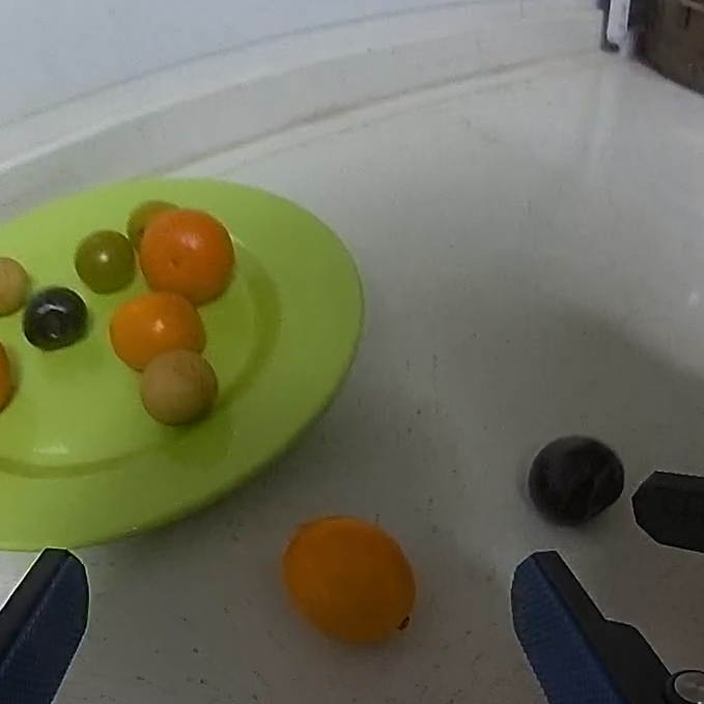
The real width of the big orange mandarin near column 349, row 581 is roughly 3.7 centimetres.
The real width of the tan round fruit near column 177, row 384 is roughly 2.7 centimetres.
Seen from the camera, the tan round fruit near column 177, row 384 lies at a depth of 21.0 centimetres.
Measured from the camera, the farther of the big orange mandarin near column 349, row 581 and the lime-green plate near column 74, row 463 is the lime-green plate.
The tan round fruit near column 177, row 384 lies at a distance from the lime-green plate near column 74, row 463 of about 4.8 centimetres.
